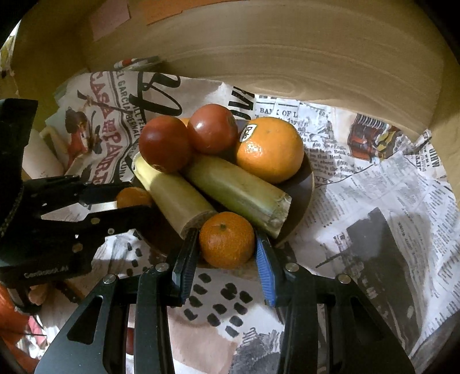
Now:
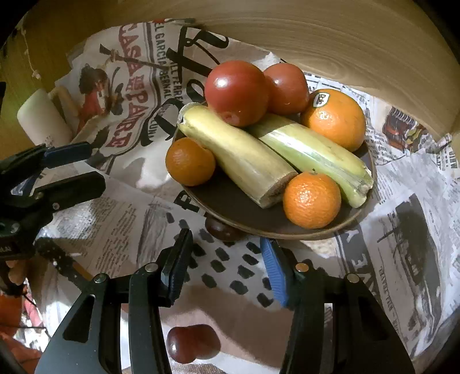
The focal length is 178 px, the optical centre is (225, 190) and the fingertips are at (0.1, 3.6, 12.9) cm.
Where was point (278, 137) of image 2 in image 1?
[202, 177]
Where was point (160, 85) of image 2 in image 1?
[129, 127]
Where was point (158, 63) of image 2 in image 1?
[123, 108]
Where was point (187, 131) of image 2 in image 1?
[138, 177]
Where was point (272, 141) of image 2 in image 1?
[199, 181]
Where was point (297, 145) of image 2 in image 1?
[216, 184]
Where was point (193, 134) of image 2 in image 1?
[141, 180]
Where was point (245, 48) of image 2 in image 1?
[198, 83]
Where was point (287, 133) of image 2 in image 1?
[209, 173]
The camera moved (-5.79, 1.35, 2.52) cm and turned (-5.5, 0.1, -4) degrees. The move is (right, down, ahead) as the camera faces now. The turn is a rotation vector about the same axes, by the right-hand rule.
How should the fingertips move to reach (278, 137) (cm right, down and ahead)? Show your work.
In image 1: (202, 177)
Lens distortion: small
With the camera's turn undone = (202, 177) rotated by (5.5, -0.1, 4) degrees = (203, 158)
Parallax in x = 203 - 278 = -75 px
Pixels from centre = 203 - 225 = -22 px
Depth = (focal length * move right - pixels from centre * move ahead) / parallax = (178 * (-5.79) - (-22) * 2.52) / (-75) = (-1030.62 - (-55.44)) / (-75) = -975.18 / (-75) = 13.0 cm
Right of the camera ≈ 4.2 cm
Down from the camera ≈ -4.2 cm
From the fingertips = (right, down, depth) - fingertips = (4.2, -4.2, 13.0) - (0.1, 3.6, 12.9) = (4.1, -7.8, 0.1) cm
Is that point where the fingertips would close? no
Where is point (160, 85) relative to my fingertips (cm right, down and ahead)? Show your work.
In image 1: (129, 127)
Lens distortion: too large to triangulate
Estimated depth ≈ 21.8 cm
Right of the camera ≈ -9.6 cm
Down from the camera ≈ -15.6 cm
From the fingertips = (right, down, depth) - fingertips = (-9.6, -15.6, 21.8) - (0.1, 3.6, 12.9) = (-9.7, -19.2, 8.9) cm
Is that point where the fingertips would close? no
